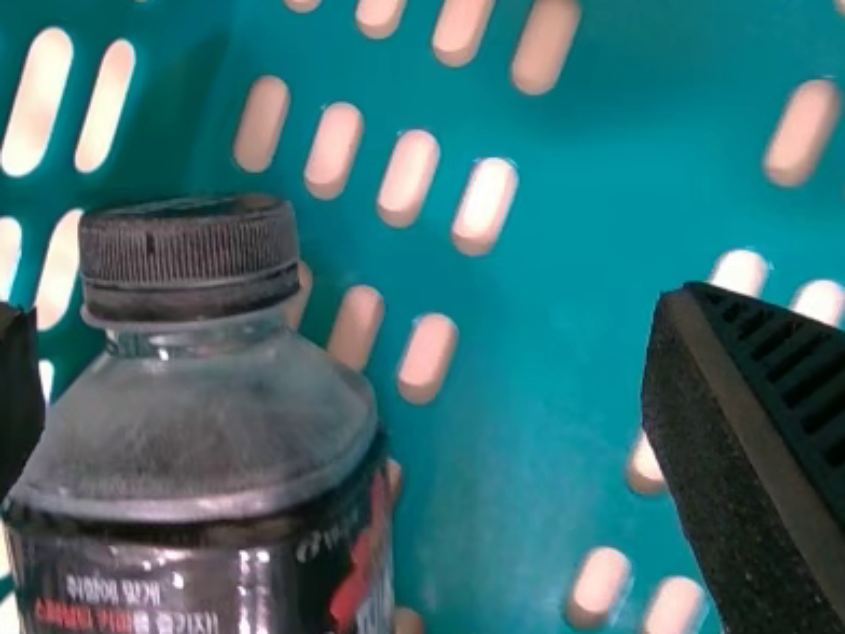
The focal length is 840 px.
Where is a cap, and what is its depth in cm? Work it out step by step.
Position in the image: (182, 257)
Edge pixels: (80, 267), (297, 251)
Size in pixels = √((297 − 80)² + (267 − 251)²) = 218 px
True size ≈ 3.9 cm
Depth = focal length × true size ÷ size in pixels = 840 × 3.9 ÷ 218 = 15.0 cm
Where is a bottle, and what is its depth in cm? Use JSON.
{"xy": [197, 512], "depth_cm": 13.4}
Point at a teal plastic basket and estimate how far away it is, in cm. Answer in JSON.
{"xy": [815, 102], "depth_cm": 17.0}
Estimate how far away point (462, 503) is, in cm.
19.6
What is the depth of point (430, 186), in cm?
18.5
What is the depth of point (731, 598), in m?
0.089
